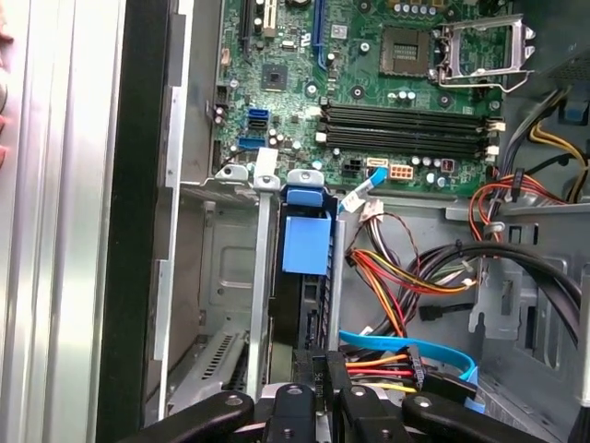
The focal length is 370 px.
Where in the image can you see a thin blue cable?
(430,350)

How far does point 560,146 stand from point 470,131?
0.213ft

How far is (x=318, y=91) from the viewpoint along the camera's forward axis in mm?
307

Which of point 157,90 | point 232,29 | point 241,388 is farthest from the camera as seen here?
point 232,29

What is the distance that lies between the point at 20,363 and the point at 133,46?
32.0 centimetres

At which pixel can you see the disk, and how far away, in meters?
[306, 248], 0.169 meters

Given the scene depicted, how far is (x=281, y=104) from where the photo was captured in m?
0.307

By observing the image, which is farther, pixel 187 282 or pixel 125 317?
pixel 187 282

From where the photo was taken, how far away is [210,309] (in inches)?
12.63

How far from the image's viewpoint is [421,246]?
321 millimetres

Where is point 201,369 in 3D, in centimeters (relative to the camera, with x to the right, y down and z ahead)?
(-5.9, 9.0, 22.9)

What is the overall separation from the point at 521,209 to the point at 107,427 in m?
0.286

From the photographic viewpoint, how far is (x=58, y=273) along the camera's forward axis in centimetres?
32.6

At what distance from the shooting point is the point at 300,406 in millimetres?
100

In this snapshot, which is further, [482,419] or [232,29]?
[232,29]

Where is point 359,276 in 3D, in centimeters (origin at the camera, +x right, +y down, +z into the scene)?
(5.7, 4.4, 32.3)

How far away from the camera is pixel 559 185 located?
321 millimetres

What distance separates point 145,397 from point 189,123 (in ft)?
0.575

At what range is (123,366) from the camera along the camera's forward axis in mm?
153
